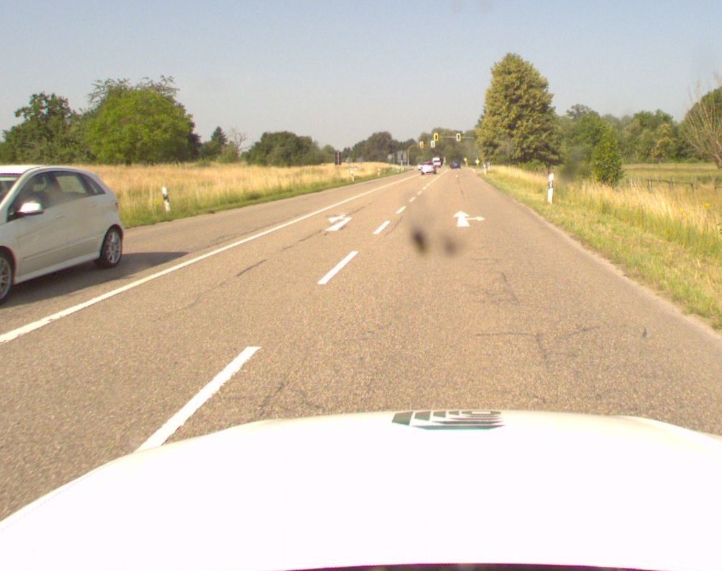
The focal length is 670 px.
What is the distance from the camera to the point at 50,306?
8.00 meters

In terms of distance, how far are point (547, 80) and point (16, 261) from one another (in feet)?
244

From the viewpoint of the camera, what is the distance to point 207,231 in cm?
1651

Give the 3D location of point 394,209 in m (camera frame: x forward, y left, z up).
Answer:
(21.68, -1.16, 2.44)

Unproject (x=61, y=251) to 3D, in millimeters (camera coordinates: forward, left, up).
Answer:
(9464, 3923, 506)

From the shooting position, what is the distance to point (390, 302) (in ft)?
24.1

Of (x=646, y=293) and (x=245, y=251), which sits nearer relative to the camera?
(x=646, y=293)

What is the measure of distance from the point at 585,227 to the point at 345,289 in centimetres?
688

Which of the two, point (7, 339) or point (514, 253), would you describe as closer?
point (7, 339)

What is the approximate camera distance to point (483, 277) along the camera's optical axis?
864 centimetres

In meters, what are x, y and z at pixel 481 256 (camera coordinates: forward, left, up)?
(10.44, -1.94, 0.45)

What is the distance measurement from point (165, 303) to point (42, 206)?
8.75ft

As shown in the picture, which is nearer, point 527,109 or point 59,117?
point 527,109

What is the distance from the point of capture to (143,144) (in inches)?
2320

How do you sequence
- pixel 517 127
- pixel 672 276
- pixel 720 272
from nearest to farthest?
pixel 672 276 → pixel 720 272 → pixel 517 127

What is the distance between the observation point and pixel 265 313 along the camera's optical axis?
23.3ft

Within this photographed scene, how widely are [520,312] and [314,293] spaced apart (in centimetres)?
249

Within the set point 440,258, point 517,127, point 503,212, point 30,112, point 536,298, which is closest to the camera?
point 536,298

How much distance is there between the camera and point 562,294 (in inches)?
294

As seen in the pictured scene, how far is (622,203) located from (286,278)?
43.3 feet

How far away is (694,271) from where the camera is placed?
26.2 ft

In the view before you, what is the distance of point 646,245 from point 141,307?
25.5 feet

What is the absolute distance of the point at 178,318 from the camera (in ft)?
23.1
